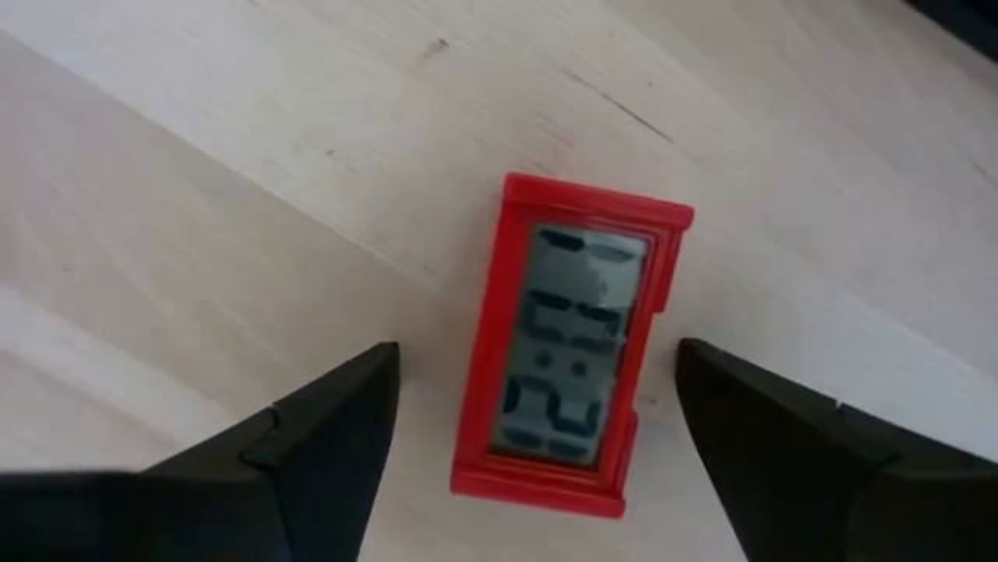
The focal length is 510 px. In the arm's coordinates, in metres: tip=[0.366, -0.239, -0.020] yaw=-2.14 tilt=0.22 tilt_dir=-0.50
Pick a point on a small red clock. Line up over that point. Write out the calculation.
Small red clock: pixel (587, 239)
Going straight down, the gripper lands at: (546, 365)
Error right in the image ≈ 0.006 m
Error up in the image ≈ 0.028 m
Image right, in the arm's axes = (cos(yaw), sin(yaw)) = (cos(-2.14), sin(-2.14)) = (-0.539, -0.842)
Image up, in the arm's axes = (-sin(yaw), cos(yaw)) = (0.842, -0.539)
Move = error right * image right + error up * image up = 0.006 * (-0.539, -0.842) + 0.028 * (0.842, -0.539) = (0.020, -0.020) m
Target = tip + move = (0.366, -0.239) + (0.020, -0.020) = (0.386, -0.259) m
Length of the move = sqrt(0.020^2 + (-0.020)^2) = 0.028 m
Lined up before the move (within 0.02 m)? 0.028 >= 0.02, so no
